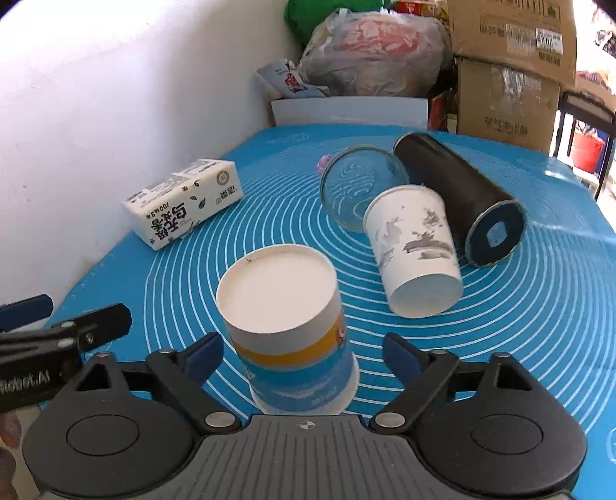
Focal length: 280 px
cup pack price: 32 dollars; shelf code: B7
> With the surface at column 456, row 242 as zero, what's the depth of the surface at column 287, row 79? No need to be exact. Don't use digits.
twenty-nine centimetres
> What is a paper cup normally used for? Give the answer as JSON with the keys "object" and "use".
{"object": "paper cup", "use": "holding drinks"}
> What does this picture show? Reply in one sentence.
A black two-fingered gripper is positioned over a blue table surface with an upside-down paper cup between its fingers and other cups and packages nearby.
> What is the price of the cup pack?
32 dollars
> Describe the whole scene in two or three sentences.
A blue surface with a pattern of pale curved lines sits against a white wall, holding paper cups, a clear cup, a dark cylindrical container and a white package with dark printed characters. Cardboard boxes and a filled plastic bag are at the back. The black fingers of a gripper reach in from the bottom of the view.
